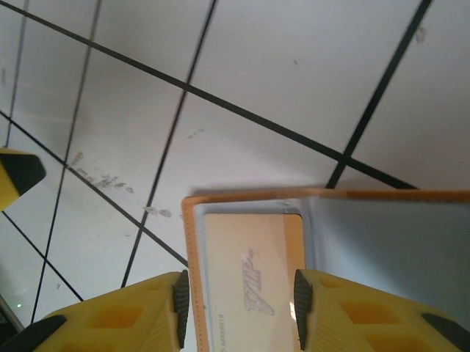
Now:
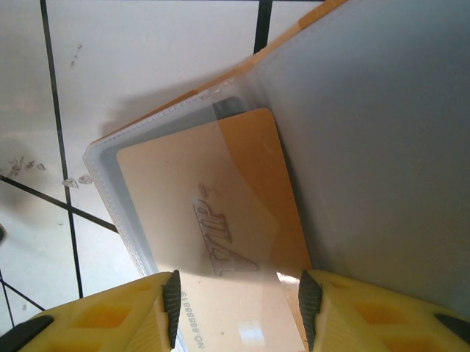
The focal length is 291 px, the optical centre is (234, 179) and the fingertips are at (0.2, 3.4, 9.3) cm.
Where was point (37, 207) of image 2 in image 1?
[111, 216]
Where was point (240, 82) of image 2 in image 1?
[303, 202]
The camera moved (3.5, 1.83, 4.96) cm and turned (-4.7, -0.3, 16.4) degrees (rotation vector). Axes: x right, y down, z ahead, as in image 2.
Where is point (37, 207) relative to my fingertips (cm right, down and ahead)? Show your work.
Same point in image 1: (111, 216)
Lens distortion: small
Corrected for the turn = (111, 216) rotated by (4.7, 0.3, -16.4) degrees = (126, 225)
Shift in x = 126 - 37 = 89 px
Pixels from centre = 126 - 234 = -108 px
Depth = (focal length * move right - pixels from centre * move ahead) / shift = (291 * 3.5 - (-108) * 4.96) / 89 = (1018.5 - (-535.68)) / 89 = 1554.18 / 89 = 17.5 cm
Right of the camera: about -12.0 cm
Down from the camera: about 1.8 cm
Offset = (right, down, depth) - fingertips = (-12.0, 1.8, 17.5) - (0.2, 3.4, 9.3) = (-12.2, -1.6, 8.2) cm
Between the fingers? no
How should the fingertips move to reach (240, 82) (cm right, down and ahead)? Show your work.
Same point in image 1: (303, 202)
Lens distortion: small
Corrected for the turn = (303, 202) rotated by (4.7, 0.3, -16.4) degrees = (305, 158)
Shift in y = 158 - 82 = 76 px
Pixels from centre = 158 - 179 = -21 px
Depth = (focal length * move down - pixels from centre * move ahead) / shift = (291 * 1.83 - (-21) * 4.96) / 76 = (532.53 - (-104.16)) / 76 = 636.69 / 76 = 8.4 cm
Right of the camera = (x - centre x) * depth / focal length = (240 - 234) * 8.4 / 291 = 0.2 cm
Down from the camera = (y - centre y) * depth / focal length = (82 - 179) * 8.4 / 291 = -2.8 cm
Offset = (right, down, depth) - fingertips = (0.2, -2.8, 8.4) - (0.2, 3.4, 9.3) = (0.0, -6.2, -0.9) cm
Between the fingers? no
